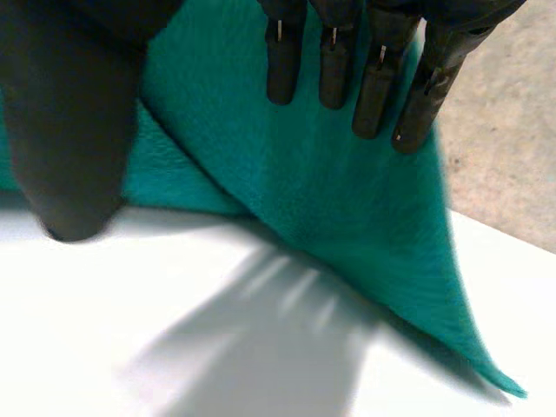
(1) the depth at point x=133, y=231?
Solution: 22.8 centimeters.
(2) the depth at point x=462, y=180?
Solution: 55.3 centimeters.
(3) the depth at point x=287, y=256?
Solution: 25.6 centimeters.
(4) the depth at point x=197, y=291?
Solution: 19.9 centimeters.
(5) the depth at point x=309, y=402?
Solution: 15.7 centimeters.
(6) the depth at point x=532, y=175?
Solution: 50.7 centimeters.
